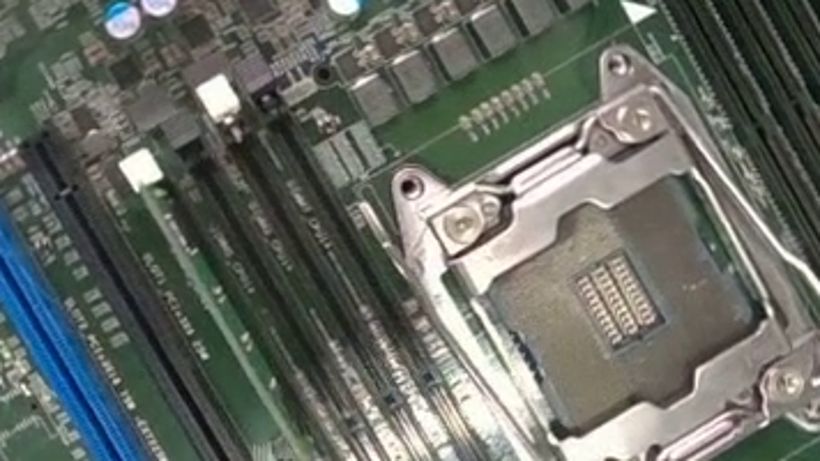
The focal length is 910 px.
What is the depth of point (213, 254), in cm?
20.9
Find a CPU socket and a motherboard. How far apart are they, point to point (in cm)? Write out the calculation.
CPU socket: pixel (604, 275), depth ≈ 21.0 cm
Motherboard: pixel (477, 148), depth ≈ 21.1 cm
Offset across the image ≈ 4.2 cm
Depth offset = 21.1 - 21.0 = 0.1 cm
Distance = √(offset across the image² + depth offset²) = √(4.2² + 0.1²) = 4.2 cm
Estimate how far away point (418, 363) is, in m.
0.210
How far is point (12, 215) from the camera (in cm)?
20.9
